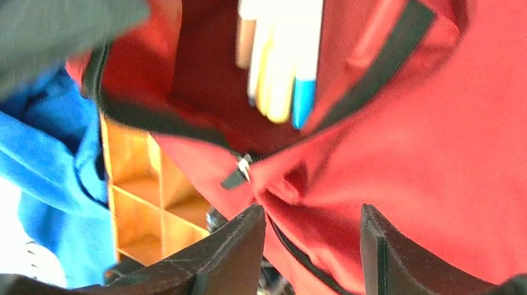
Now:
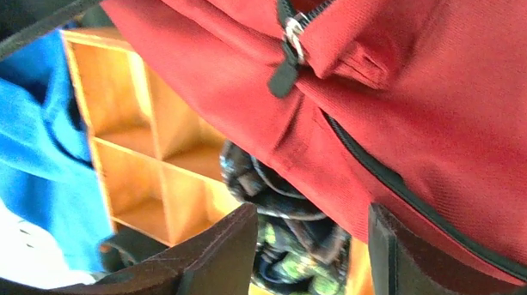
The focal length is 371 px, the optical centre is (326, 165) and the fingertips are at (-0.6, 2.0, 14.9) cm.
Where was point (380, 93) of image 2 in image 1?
[294, 207]
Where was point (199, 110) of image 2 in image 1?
[194, 184]
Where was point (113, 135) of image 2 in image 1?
[127, 184]
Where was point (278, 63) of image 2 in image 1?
[232, 173]
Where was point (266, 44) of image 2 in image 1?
[228, 162]
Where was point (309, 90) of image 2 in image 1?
[256, 195]
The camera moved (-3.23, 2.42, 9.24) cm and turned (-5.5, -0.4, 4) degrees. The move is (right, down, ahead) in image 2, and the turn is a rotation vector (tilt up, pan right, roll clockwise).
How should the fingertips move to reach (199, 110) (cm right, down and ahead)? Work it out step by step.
Same point in image 1: (194, 184)
Lens distortion: small
Corrected for the turn = (194, 184) rotated by (5.5, 0.4, -4) degrees = (198, 157)
Disparity in y = 157 − 110 = 47 px
Pixels from centre = 157 − 165 = -8 px
Depth = (focal length × move down − pixels from centre × move ahead) / disparity = (371 × 2.42 − (-8) × 9.24) / 47 = (897.82 − (-73.92)) / 47 = 971.74 / 47 = 20.7 cm
Right of the camera = (x − centre x) × depth / focal length = (199 − 326) × 20.7 / 371 = -7.1 cm
Down from the camera = (y − centre y) × depth / focal length = (110 − 165) × 20.7 / 371 = -3.1 cm
Offset = (right, down, depth) − fingertips = (-7.1, -3.1, 20.7) − (-0.6, 2.0, 14.9) = (-6.5, -5.1, 5.8) cm
Between the fingers? no
